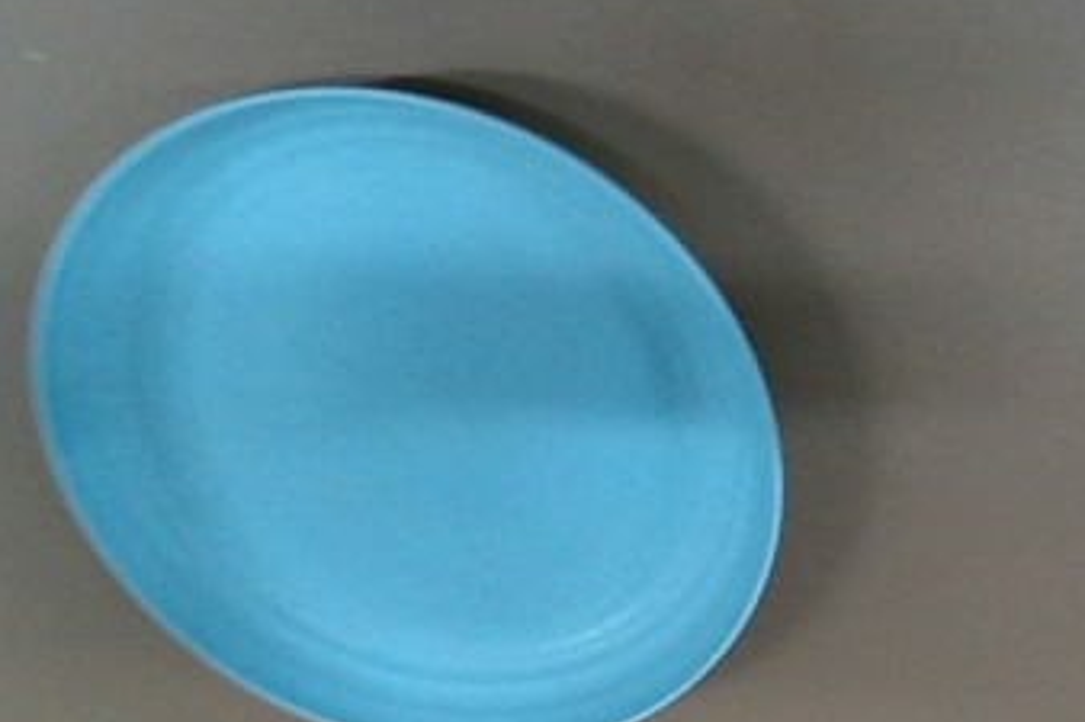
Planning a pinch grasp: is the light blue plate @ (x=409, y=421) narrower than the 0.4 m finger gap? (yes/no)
Yes
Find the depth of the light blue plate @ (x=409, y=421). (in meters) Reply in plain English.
From where the picture was taken, the light blue plate @ (x=409, y=421) is about 0.34 m away.
